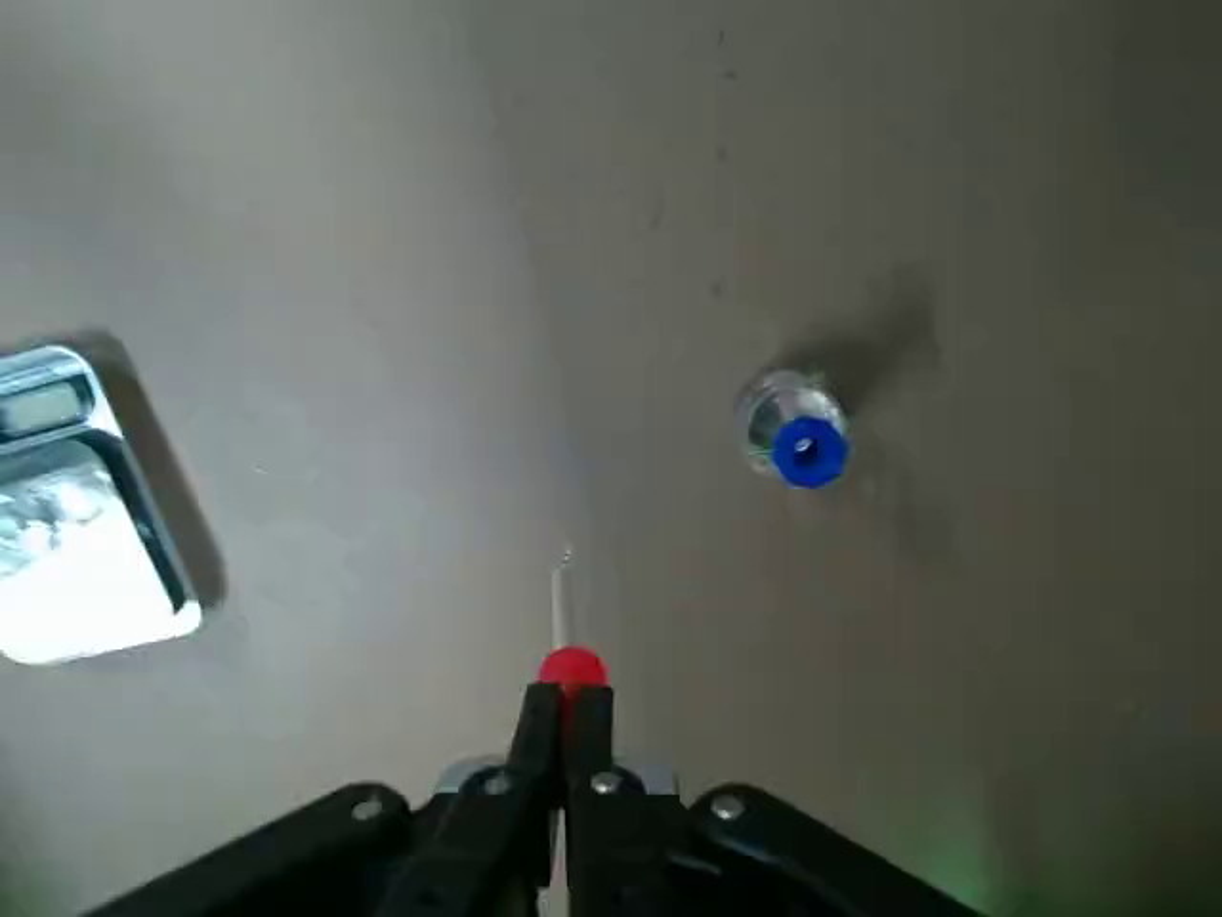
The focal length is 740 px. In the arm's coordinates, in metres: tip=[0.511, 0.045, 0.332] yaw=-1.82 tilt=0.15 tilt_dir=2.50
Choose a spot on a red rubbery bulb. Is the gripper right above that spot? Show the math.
Red rubbery bulb: at (573, 667)
Spot straight below the gripper: (631, 416)
Offset right in the picture: about -0.001 m
Offset up in the picture: about 0.006 m (as if seen from straight overhead; perspective puts the point's pixel below the landing spot)
Picture right, in the arm's axes = (cos(yaw), sin(yaw)) = (cos(-1.82), sin(-1.82)) = (-0.247, -0.969)
Picture up, in the arm's axes = (-sin(yaw), cos(yaw)) = (0.969, -0.247)
Move = offset right * picture right + offset up * picture up = -0.001 * (-0.247, -0.969) + 0.006 * (0.969, -0.247) = (0.006, -0.001) m
Goal = tip + move = (0.511, 0.045) + (0.006, -0.001) = (0.517, 0.044) m
Distance to move = sqrt(0.006^2 + (-0.001)^2) = 0.006 m
Lined up (within 0.02 m)? 0.006 < 0.02, so yes
